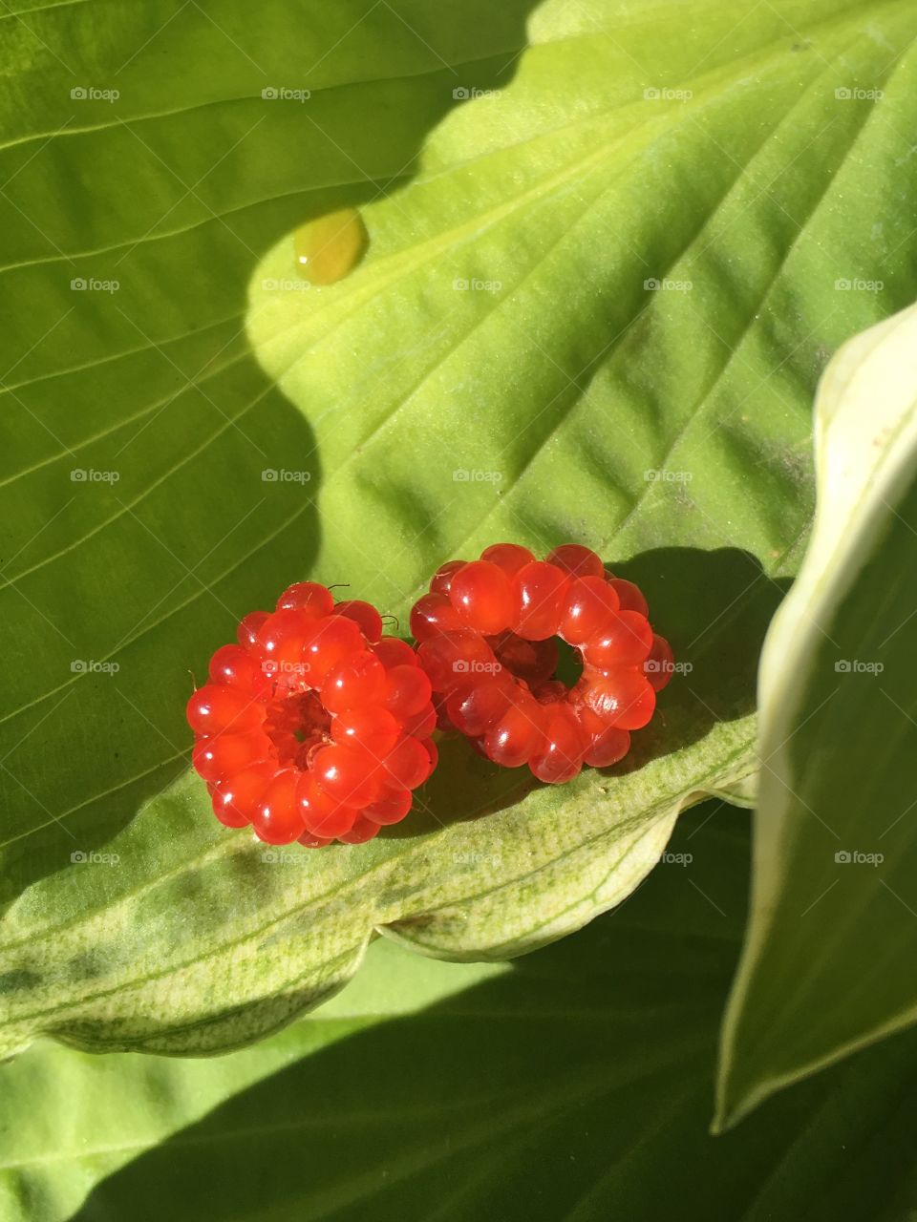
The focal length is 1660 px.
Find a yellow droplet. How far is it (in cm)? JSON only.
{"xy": [330, 245], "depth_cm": 11.5}
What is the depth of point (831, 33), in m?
0.111
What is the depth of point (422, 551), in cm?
11.4
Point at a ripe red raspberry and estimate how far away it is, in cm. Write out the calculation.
Pixel: (312, 724)
Opposite edges: (302, 843), (324, 587)
Size in the image = sqrt((324 - 302)^2 + (843 - 587)^2) = 257 px
True size: about 1.6 cm
Distance = focal length * true size / size in the image = 1660 * 1.6 / 257 = 10.3 cm
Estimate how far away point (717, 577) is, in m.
0.111
